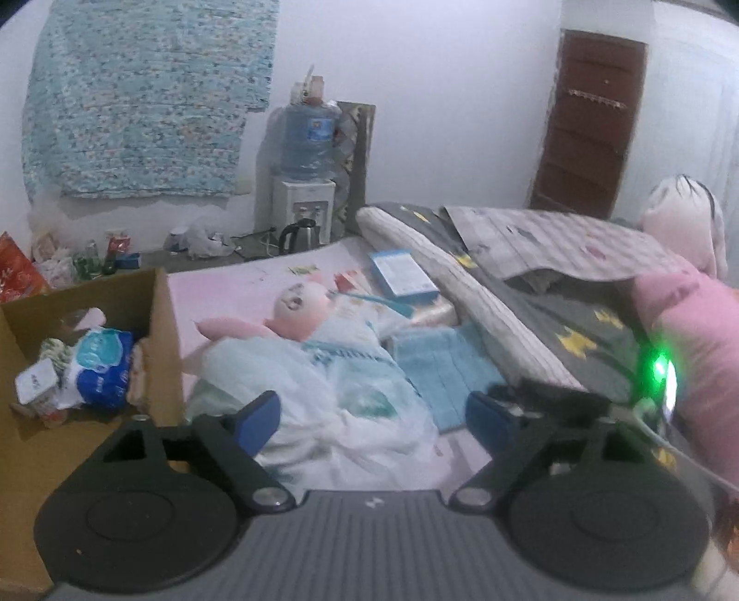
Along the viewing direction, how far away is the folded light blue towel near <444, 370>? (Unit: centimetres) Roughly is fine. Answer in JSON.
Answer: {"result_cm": 42}
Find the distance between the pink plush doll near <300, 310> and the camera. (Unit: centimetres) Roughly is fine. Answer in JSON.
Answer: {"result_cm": 43}
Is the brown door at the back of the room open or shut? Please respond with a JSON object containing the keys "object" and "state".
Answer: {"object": "brown door", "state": "shut"}
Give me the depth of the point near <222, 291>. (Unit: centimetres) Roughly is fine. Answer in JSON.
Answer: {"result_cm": 56}
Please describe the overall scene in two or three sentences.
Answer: The photograph shows a cluttered room with pale walls, in which a bed with patterned bedding stands on the right and a water dispenser stands near the back wall. A cardboard box holding assorted items is on the left, while a pink plush toy, a whitish plastic bag and a light blue cloth lie in the middle. The dark gripper with blue pads occupies the foreground.
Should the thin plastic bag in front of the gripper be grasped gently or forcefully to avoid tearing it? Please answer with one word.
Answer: Gently
